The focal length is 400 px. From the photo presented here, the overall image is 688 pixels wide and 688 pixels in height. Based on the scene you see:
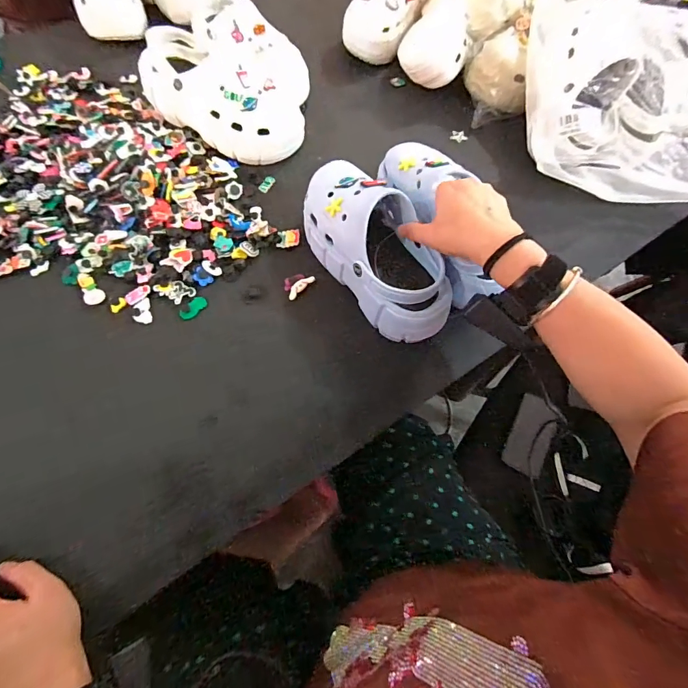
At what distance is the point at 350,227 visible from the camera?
1.520 feet

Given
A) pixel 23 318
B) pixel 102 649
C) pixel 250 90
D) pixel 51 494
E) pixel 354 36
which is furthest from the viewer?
pixel 354 36

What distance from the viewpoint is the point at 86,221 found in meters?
0.552

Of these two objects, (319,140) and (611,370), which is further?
(319,140)

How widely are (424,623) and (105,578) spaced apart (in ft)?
1.003

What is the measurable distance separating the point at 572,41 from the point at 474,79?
144 millimetres

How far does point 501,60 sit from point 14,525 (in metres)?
0.895

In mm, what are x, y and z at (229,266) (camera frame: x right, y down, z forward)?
(-153, -103, 533)

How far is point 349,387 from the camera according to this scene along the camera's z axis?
1.808 feet

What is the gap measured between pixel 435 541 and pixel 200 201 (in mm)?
576

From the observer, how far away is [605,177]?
1.917ft

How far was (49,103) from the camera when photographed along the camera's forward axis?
64.3cm

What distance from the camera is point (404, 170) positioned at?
515 mm

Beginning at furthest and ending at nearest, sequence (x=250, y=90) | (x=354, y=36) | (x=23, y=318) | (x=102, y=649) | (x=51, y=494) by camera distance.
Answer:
(x=354, y=36) > (x=250, y=90) > (x=23, y=318) > (x=51, y=494) > (x=102, y=649)

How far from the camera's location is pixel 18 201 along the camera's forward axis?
0.560 metres

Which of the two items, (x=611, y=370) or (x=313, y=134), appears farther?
(x=313, y=134)

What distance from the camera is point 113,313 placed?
1.634 feet

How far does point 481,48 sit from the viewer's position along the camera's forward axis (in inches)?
25.29

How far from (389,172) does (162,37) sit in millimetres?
393

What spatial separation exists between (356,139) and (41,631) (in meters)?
0.715

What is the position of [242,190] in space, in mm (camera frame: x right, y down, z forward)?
(-152, -231, 598)

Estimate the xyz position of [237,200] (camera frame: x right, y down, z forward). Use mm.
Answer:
(-157, -213, 589)
